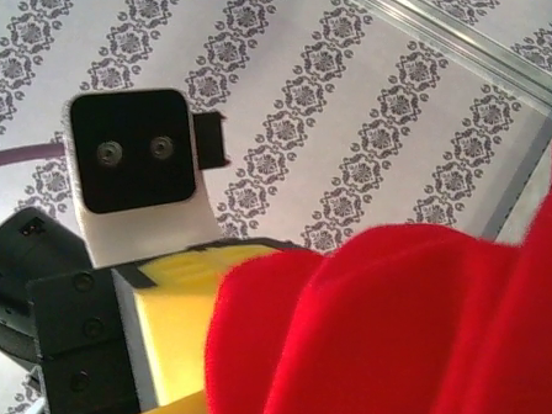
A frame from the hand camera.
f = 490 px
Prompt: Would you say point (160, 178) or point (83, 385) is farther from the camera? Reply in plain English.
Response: point (160, 178)

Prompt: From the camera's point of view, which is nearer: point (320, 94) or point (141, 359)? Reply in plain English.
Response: Should be point (141, 359).

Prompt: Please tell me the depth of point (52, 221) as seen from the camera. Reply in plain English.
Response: 0.243 meters, roughly.

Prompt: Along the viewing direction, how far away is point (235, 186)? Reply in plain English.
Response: It's about 0.747 meters away.

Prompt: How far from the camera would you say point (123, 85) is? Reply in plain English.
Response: I'd estimate 0.733 meters.

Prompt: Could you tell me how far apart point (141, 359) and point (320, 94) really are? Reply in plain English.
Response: The distance is about 0.666 meters.

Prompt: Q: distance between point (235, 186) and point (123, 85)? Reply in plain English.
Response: Approximately 0.228 meters.

